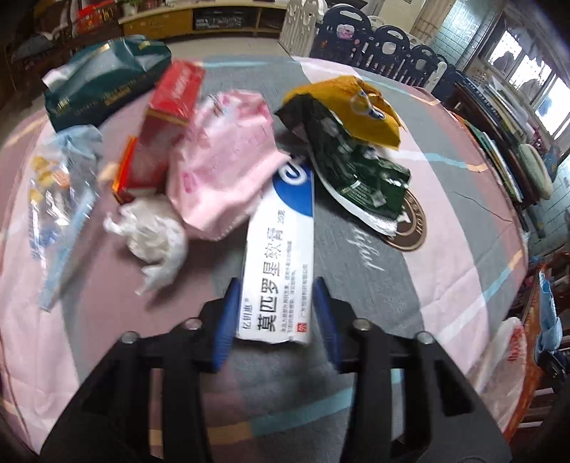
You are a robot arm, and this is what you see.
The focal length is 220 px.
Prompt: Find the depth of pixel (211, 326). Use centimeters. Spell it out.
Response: Eight centimetres.

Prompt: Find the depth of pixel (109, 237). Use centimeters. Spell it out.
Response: Thirteen centimetres.

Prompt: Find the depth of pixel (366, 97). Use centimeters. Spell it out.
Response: Fifteen centimetres.

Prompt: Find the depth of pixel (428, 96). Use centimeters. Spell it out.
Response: Thirty-nine centimetres.

